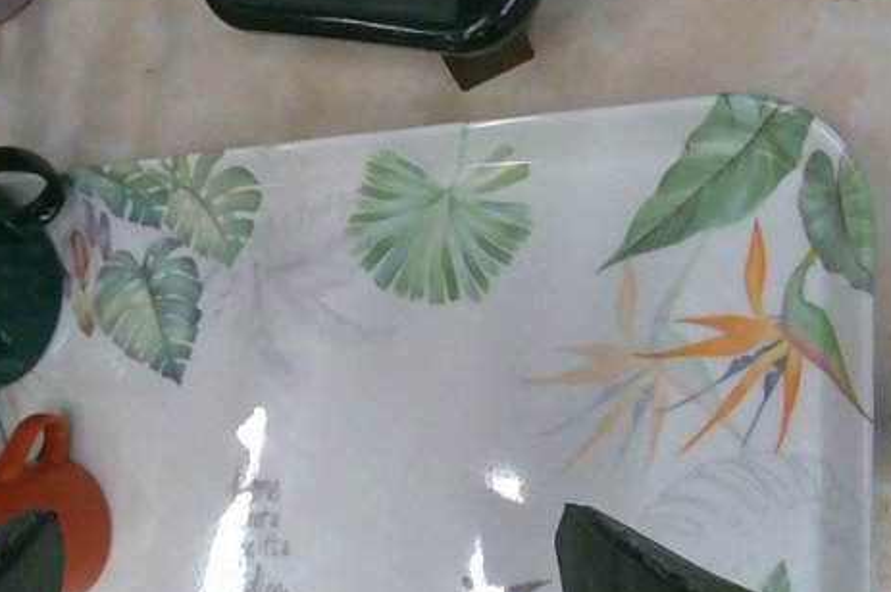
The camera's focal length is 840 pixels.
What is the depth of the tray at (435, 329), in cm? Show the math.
Physical size: about 29.0 cm
Edges: (101, 480), (869, 476)
Size in the image = sqrt((869 - 101)^2 + (480 - 476)^2) = 768 px
Depth = focal length * physical size / size in the image = 840 * 29.0 / 768 = 31.7 cm
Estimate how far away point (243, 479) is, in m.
0.34
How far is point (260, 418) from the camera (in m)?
0.34
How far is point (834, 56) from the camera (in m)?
0.27
